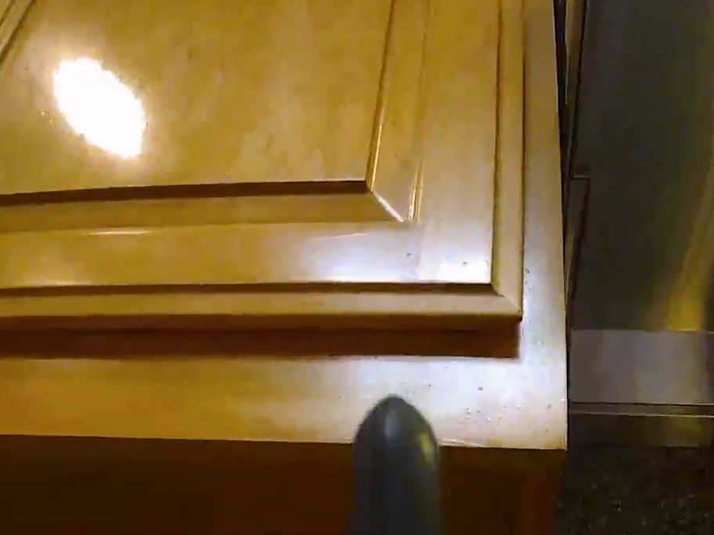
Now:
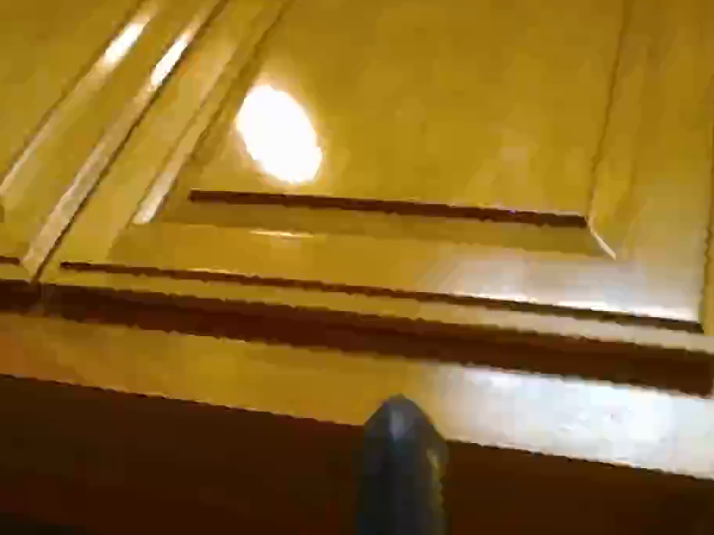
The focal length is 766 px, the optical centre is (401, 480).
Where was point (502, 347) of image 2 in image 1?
[291, 333]
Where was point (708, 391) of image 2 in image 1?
[512, 354]
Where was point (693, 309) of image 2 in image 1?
[486, 269]
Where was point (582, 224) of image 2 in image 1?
[365, 189]
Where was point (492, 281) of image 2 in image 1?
[274, 262]
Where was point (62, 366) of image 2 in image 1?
out of view
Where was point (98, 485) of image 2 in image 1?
out of view
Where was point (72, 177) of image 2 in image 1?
out of view
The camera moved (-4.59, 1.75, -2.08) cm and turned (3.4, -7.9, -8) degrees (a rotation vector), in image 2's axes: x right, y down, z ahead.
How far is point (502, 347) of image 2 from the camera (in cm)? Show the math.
Same point in image 1: (291, 333)
Lens distortion: small
With the camera's turn undone = (291, 333) rotated by (-3.4, 7.9, 8) degrees = (416, 374)
Parallax in x = 416 − 502 = -86 px
Pixels from centre = 416 − 401 = 15 px
Depth = (focal length × move right − pixels from centre × move ahead) / parallax = (766 × (-4.59) − 15 × (-2.08)) / (-86) = (-3515.94 − (-31.2)) / (-86) = -3484.74 / (-86) = 40.5 cm
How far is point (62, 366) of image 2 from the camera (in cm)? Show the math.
Same point in image 1: out of view, so can't triangulate
Estimated depth ≈ 45.7 cm
